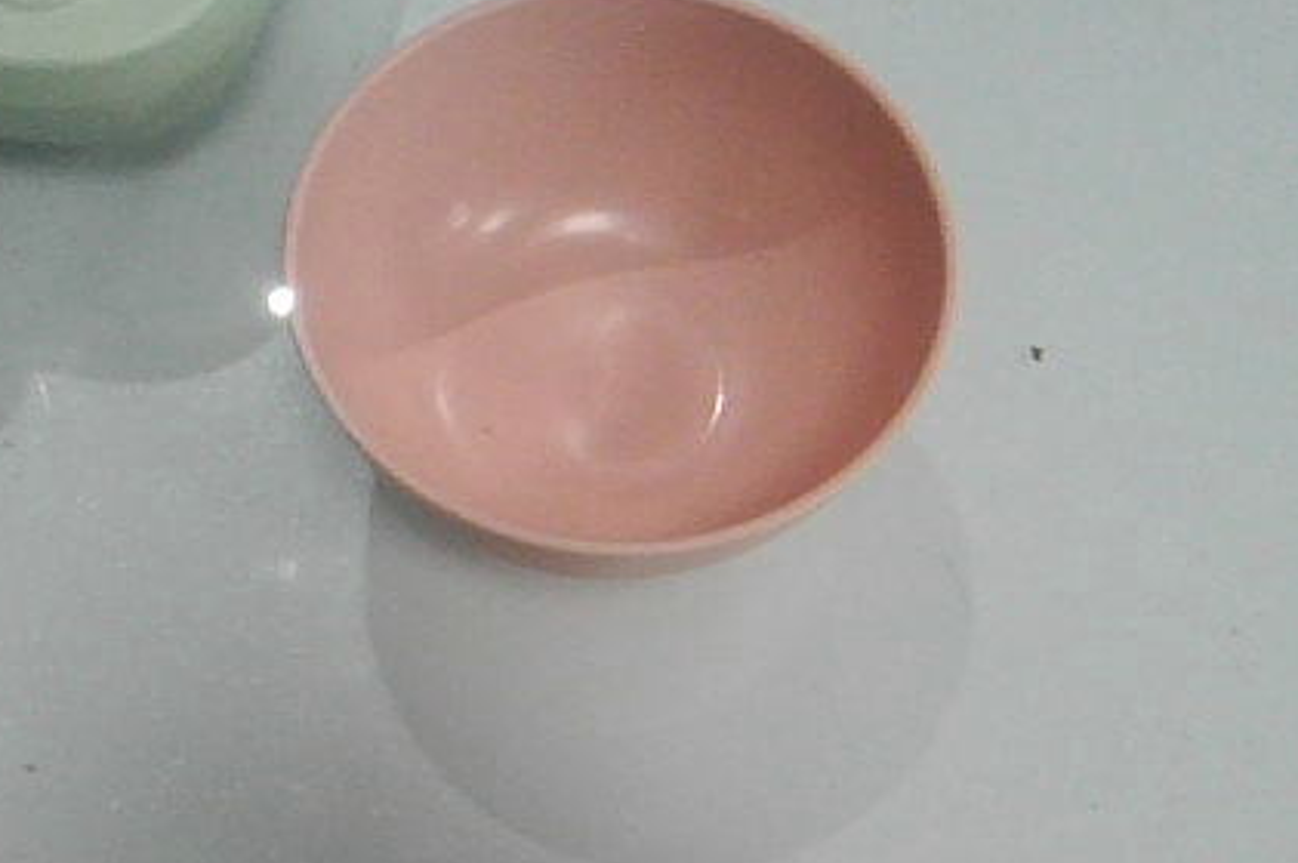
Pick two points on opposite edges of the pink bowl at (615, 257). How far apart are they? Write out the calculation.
Physical size ≈ 13.3 cm
Opposite edges: (288, 272), (948, 272)
Size in the image = 948 - 288 = 660 px
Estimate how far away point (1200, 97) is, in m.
0.387
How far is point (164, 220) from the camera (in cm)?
37.9
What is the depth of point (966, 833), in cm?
32.1
